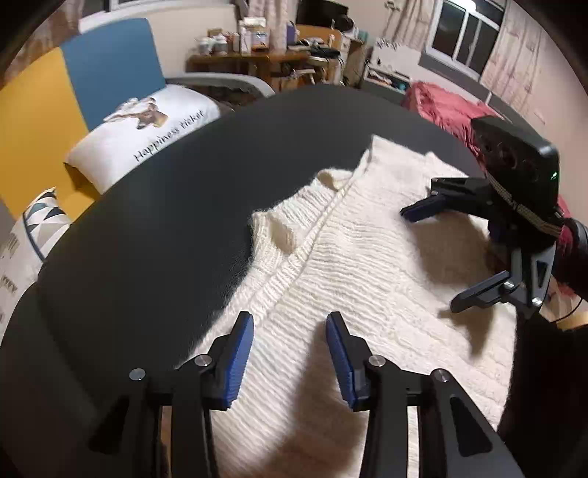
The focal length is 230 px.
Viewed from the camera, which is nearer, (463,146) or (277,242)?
(277,242)

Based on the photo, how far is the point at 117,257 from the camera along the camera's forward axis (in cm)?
17.7

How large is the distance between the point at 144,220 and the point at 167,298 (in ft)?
0.323

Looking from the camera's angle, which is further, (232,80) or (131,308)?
(232,80)

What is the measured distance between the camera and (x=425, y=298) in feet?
0.476

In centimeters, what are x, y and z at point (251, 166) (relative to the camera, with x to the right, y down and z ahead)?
(-4.6, -11.1, 26.2)

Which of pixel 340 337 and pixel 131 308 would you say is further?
pixel 131 308

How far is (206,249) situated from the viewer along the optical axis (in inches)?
7.60

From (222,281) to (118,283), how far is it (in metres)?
0.104

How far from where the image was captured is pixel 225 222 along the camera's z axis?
8.30 inches

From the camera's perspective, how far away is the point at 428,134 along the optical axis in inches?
16.98

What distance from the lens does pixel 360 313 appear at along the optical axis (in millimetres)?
137

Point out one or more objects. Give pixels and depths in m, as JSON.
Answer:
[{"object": "dark round table", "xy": [165, 221], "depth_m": 0.205}]

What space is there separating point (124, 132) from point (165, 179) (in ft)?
1.474

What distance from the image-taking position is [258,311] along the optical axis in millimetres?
139

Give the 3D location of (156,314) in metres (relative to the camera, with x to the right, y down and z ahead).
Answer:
(-0.107, 0.046, 0.156)

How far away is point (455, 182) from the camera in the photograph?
18.4 centimetres

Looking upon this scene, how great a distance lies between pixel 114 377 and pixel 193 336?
83 millimetres
